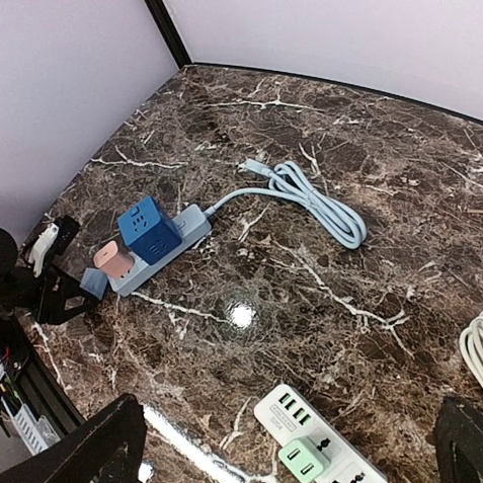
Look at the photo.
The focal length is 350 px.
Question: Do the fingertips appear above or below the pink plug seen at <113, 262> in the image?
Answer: below

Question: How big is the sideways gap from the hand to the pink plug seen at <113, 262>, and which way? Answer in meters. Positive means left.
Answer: 0.245

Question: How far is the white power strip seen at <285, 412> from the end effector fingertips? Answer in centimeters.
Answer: 26.0

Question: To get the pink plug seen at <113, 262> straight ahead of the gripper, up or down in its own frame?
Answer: down

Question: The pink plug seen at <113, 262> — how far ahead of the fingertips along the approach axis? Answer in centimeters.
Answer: 32.0

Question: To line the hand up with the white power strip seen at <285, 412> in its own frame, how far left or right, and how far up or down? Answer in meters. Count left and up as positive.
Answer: (0.006, -0.207)

